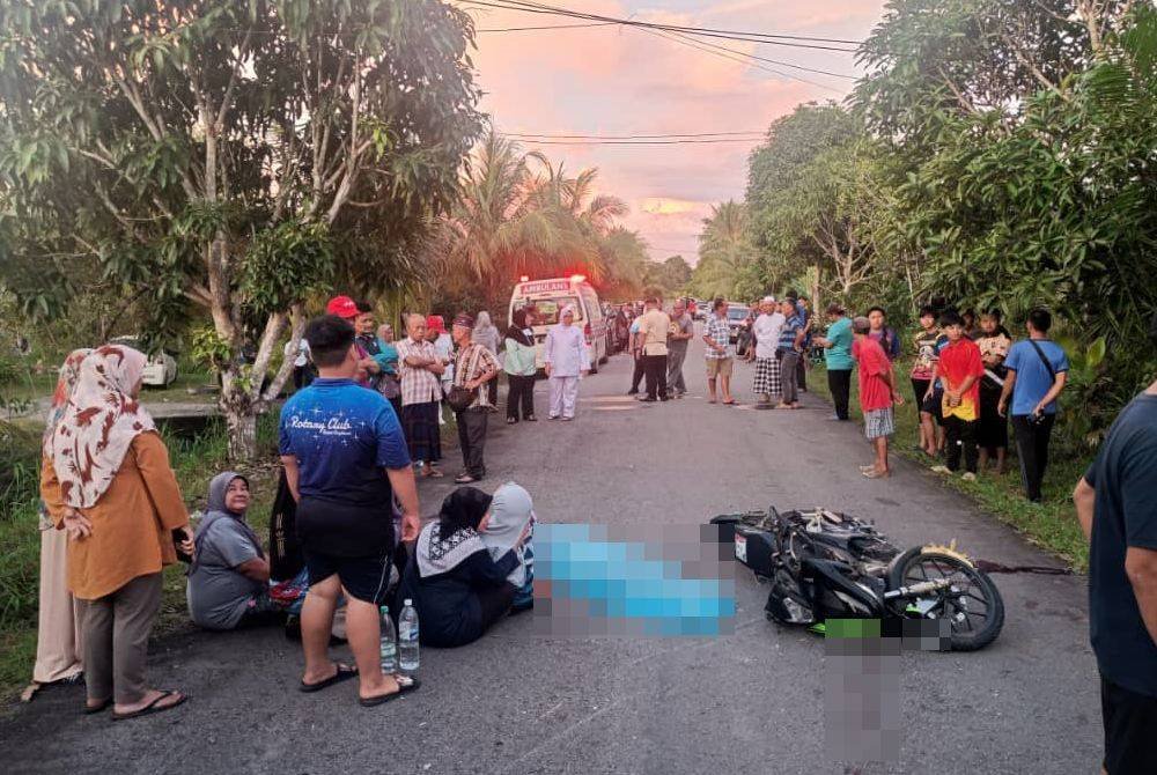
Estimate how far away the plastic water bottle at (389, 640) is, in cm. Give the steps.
Opposite edges: (386, 605), (389, 674)
Real size: about 37.8 cm
Size in the image = sqrt((389 - 386)^2 + (674 - 605)^2) = 69 px
Focal length: about 840 px
Distance from the camera = focal length * real size / size in the image = 840 * 37.8 / 69 = 460.2 cm
